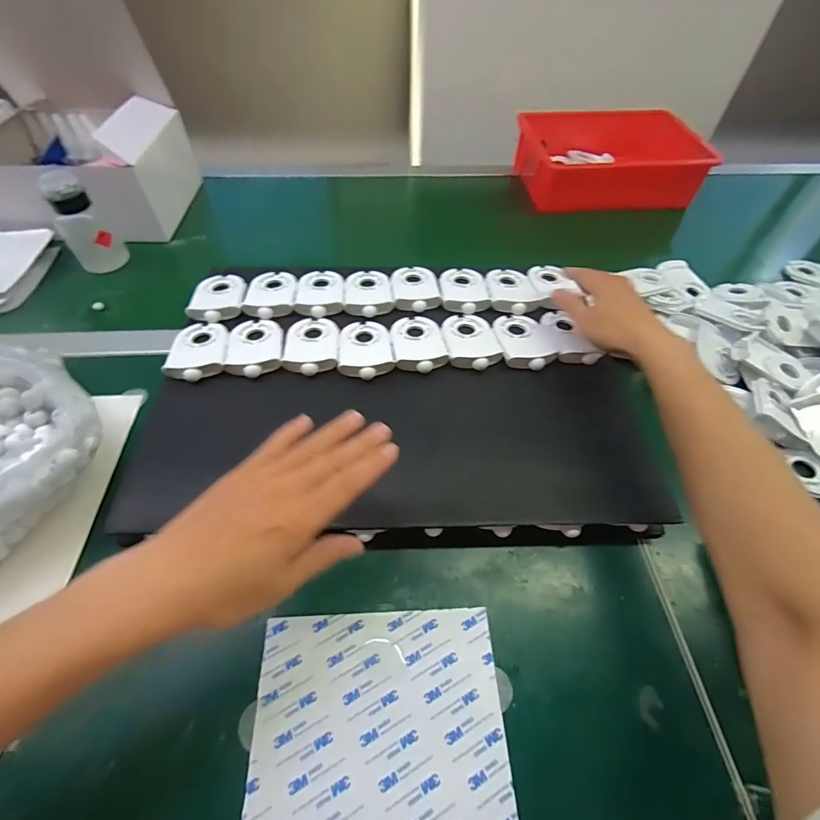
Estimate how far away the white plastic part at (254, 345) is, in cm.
46.3
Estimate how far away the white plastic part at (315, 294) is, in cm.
52.2
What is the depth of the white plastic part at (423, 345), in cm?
47.2
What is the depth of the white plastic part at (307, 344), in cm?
47.0
